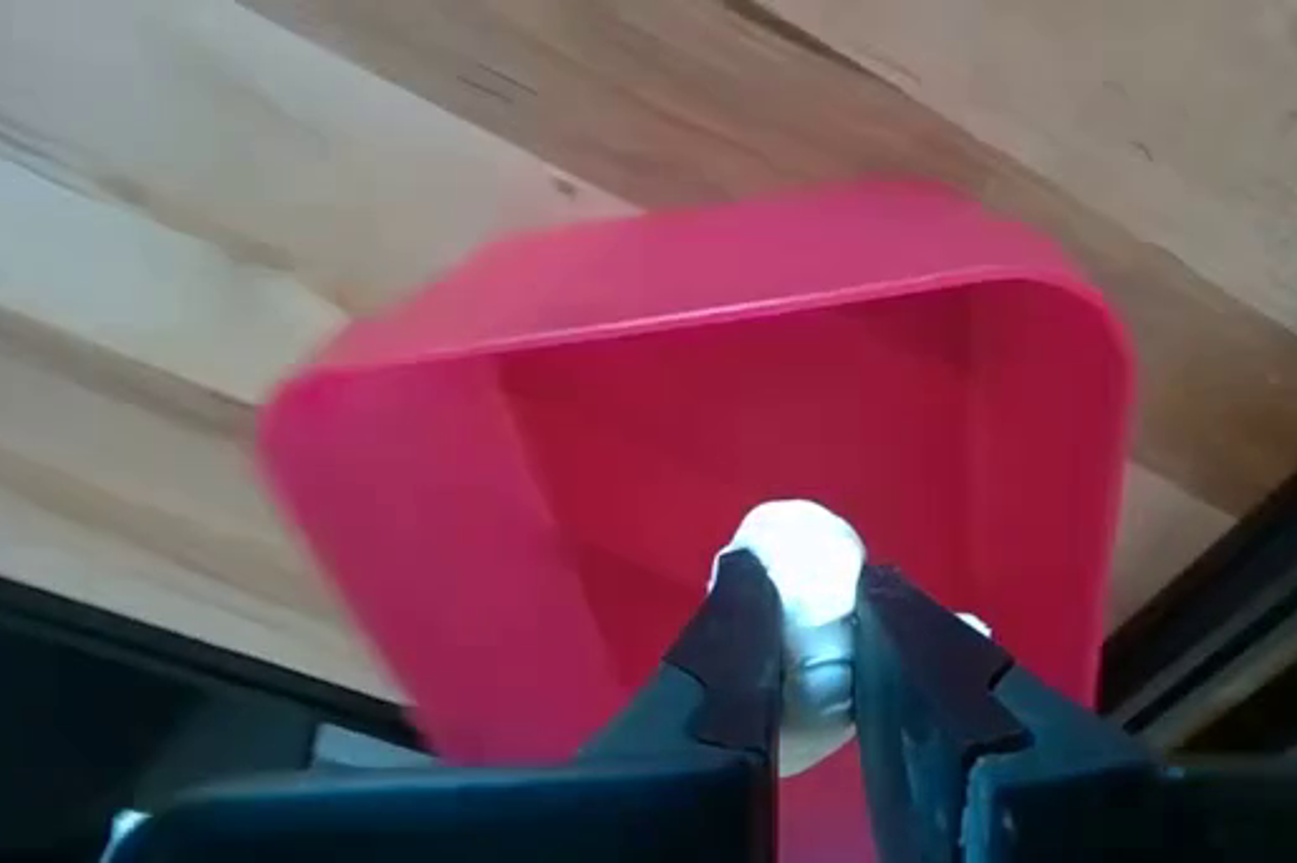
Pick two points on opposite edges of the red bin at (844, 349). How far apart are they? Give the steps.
Real span ≈ 12.2 cm
Edge pixels: (297, 520), (1124, 424)
Span in the image = √((1124 - 297)² + (520 - 424)²) = 833 px
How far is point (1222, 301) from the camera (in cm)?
17.3
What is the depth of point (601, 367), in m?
0.19
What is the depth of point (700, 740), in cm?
6.1
